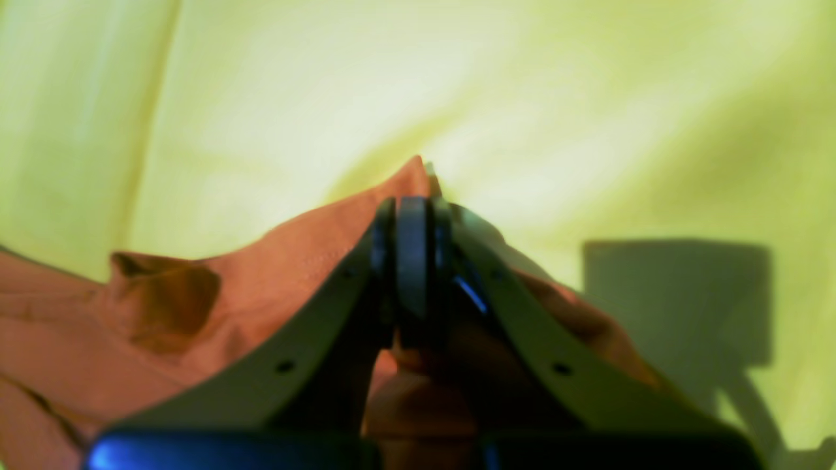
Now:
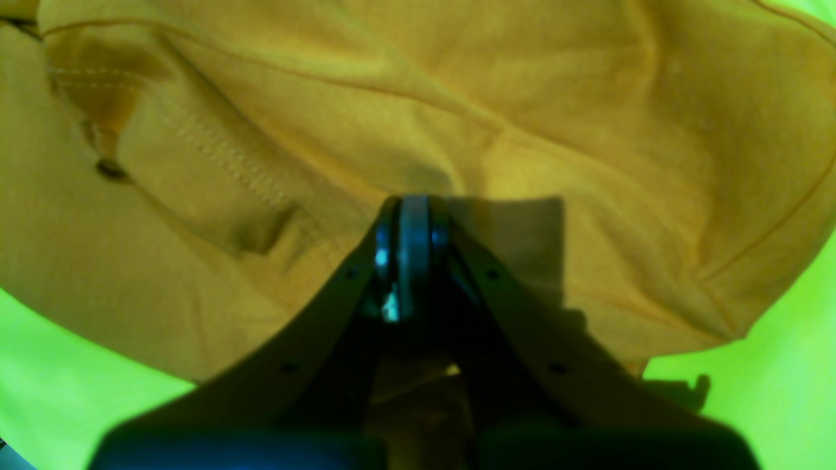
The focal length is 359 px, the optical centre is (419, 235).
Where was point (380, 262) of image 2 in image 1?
on the gripper
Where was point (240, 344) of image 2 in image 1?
out of view
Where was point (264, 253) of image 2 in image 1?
out of view
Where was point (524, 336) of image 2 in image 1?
on the gripper
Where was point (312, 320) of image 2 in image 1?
on the gripper
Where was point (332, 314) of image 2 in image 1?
on the gripper
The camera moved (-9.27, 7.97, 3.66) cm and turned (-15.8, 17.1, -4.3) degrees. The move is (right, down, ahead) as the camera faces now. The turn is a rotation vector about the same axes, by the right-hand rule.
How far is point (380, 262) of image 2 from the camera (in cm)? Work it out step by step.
Match in image 1: it moves with the camera, so can't triangulate
Depth ≈ 8.6 cm
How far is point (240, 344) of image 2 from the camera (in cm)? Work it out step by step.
Match in image 1: out of view, so can't triangulate
Depth ≈ 11.5 cm
